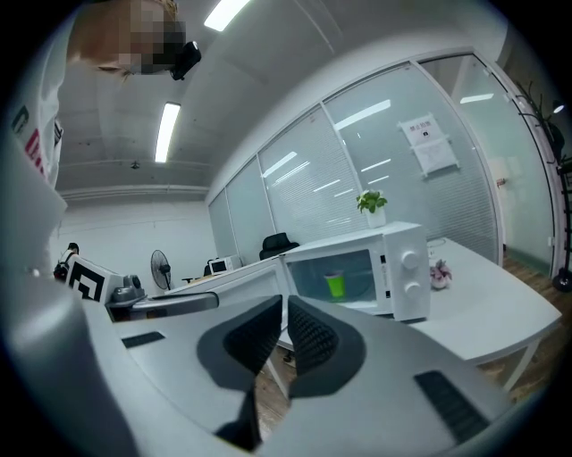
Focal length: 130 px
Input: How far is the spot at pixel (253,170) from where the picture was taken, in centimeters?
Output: The spot at pixel (253,170) sits about 190.3 centimeters away.
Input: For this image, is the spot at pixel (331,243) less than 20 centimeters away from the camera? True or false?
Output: false
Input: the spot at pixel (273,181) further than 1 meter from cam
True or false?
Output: true
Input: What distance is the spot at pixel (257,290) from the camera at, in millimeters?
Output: About 387 millimeters.
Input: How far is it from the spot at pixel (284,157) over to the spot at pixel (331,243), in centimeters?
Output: I'd say 147.1 centimeters.
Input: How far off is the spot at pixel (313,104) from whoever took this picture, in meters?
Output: Roughly 1.195 meters from the viewpoint.
